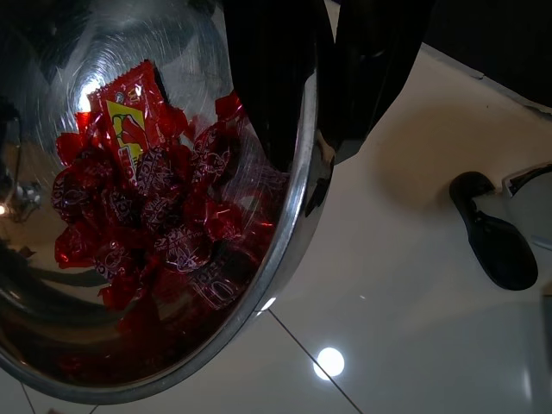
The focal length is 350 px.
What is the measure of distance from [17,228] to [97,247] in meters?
0.048

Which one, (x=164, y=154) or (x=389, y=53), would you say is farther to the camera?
(x=164, y=154)

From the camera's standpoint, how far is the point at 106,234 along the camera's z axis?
0.479 ft

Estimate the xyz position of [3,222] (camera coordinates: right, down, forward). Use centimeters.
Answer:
(-12.8, 0.9, 16.3)

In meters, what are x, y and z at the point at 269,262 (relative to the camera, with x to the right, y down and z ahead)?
(-0.002, 0.013, 0.074)

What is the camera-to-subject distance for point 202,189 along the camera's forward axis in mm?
130

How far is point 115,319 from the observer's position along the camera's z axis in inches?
5.51

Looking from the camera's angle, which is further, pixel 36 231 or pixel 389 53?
pixel 36 231

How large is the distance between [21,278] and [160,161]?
0.086 metres

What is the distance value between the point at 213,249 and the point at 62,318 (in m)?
0.076

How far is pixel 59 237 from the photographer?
0.159 m

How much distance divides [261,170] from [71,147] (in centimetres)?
10.2

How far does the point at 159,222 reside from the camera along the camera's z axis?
5.37 inches

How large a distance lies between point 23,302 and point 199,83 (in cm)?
11.9

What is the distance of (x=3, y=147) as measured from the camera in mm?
164

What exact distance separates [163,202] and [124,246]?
0.085ft

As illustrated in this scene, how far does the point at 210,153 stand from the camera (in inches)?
5.00

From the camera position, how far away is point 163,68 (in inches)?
5.62

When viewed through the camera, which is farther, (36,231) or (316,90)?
(36,231)

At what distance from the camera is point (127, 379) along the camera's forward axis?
0.327 ft

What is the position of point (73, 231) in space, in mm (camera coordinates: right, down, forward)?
(-89, 13, 152)
